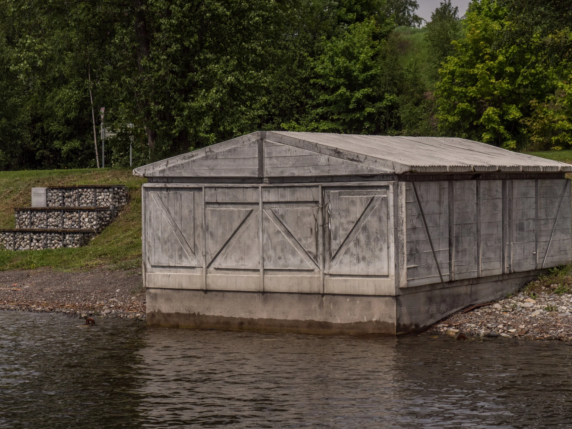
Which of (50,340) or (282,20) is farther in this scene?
(282,20)

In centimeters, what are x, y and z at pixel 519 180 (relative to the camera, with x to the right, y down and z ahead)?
(563, -82, 2001)

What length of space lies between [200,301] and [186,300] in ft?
1.26

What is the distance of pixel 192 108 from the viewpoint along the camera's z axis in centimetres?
3274

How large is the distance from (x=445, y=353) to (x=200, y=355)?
4.47 metres

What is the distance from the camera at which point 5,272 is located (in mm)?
27653

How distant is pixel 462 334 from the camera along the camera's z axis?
1623 centimetres

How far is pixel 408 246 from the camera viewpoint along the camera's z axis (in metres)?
16.3

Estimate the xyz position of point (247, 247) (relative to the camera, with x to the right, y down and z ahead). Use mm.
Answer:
(-836, 703, 17824)

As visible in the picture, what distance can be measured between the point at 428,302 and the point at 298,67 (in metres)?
46.2

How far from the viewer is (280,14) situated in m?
35.4

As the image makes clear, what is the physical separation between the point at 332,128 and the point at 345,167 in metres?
43.0

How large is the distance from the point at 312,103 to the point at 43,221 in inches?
1200

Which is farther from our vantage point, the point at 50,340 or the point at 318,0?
the point at 318,0

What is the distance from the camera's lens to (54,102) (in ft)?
177

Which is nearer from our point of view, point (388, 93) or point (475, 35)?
point (475, 35)

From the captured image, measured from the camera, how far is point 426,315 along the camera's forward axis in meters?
17.1

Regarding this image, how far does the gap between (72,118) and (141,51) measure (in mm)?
22464

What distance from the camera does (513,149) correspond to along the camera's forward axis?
4749cm

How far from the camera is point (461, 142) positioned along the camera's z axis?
23489 mm

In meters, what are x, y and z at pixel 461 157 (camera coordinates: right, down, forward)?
(4.05, -1.33, 19.22)

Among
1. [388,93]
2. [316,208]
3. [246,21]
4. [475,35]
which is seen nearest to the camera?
[316,208]

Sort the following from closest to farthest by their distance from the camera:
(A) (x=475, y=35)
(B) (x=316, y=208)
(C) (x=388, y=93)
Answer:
(B) (x=316, y=208)
(A) (x=475, y=35)
(C) (x=388, y=93)
